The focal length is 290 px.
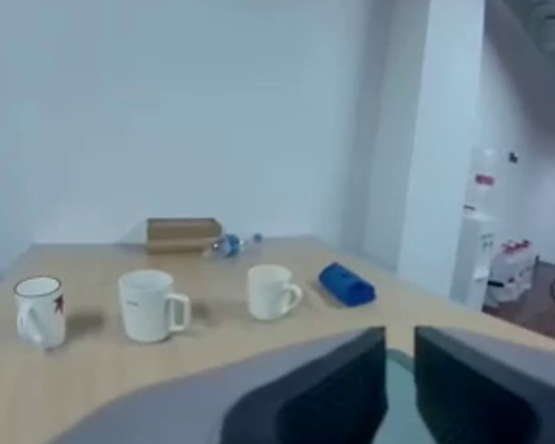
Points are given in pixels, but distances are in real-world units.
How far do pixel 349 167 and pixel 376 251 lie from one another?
434 mm

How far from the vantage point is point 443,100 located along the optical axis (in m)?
1.124

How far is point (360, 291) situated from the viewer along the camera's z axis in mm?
646

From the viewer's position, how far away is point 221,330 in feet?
1.824

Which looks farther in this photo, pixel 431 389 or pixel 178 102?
pixel 178 102

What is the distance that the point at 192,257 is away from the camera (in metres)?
0.917

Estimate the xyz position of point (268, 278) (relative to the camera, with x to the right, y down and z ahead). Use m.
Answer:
(-0.019, 0.111, 0.583)

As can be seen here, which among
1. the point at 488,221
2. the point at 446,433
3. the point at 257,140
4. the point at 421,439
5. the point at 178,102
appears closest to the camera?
the point at 446,433

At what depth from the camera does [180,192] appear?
40.11 inches

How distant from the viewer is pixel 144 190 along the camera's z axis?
970 millimetres

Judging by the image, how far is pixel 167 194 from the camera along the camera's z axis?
1003 mm

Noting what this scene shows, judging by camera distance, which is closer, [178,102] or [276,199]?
[178,102]

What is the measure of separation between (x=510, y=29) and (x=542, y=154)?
167.2 centimetres

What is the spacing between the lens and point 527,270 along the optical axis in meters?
2.209

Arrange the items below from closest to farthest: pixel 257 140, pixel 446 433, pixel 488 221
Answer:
pixel 446 433, pixel 257 140, pixel 488 221

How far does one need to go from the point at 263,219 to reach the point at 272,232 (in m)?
0.072

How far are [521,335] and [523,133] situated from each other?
2882 millimetres

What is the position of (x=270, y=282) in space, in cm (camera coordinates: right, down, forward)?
(-1.5, 11.5, 57.0)

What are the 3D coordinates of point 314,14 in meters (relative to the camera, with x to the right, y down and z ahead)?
(0.099, -0.850, 1.018)

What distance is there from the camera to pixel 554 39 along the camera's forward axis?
1.672 metres

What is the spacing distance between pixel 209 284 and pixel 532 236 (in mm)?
3826

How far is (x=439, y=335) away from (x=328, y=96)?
1.214 metres

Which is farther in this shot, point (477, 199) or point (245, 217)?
point (477, 199)
